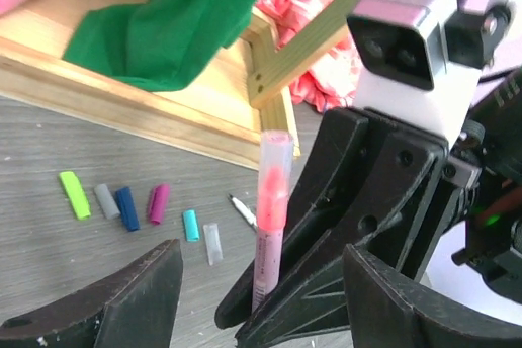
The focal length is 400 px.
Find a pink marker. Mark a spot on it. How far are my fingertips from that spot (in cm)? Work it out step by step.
Where the fingertips would meet: at (261, 250), depth ≈ 14.9 cm
Pink marker: at (277, 143), depth ≈ 14.0 cm
Forward = object depth − fingertip depth = 14.0 − 14.9 = -0.9 cm
Right of the fingertips ≈ 0.6 cm
Down from the fingertips ≈ -3.9 cm
Distance = √(forward² + right² + down²) = √((-0.9)² + 0.6² + (-3.9)²) = 4.0 cm
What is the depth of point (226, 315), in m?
0.185
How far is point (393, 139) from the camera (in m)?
0.175
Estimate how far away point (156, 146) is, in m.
0.416
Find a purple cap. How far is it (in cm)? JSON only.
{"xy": [160, 194], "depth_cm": 38.5}
